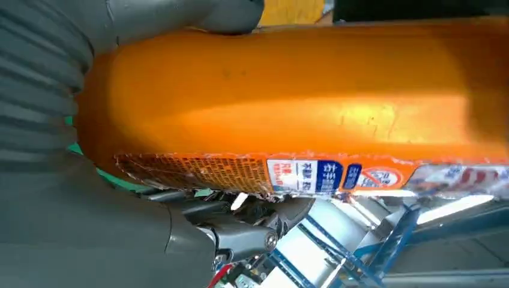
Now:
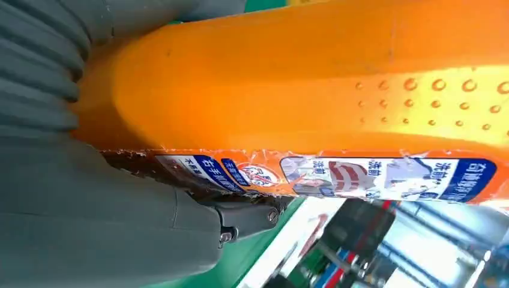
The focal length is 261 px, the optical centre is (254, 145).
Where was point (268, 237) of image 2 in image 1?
hidden
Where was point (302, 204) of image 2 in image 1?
hidden
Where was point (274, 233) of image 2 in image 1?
hidden
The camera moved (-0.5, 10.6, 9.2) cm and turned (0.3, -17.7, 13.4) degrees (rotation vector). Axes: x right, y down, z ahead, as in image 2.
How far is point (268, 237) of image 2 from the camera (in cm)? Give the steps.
Same point in image 1: hidden, so can't triangulate
Estimated depth ~ 78.9 cm
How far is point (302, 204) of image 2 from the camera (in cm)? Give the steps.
Same point in image 1: hidden, so can't triangulate
Estimated depth ~ 85.3 cm
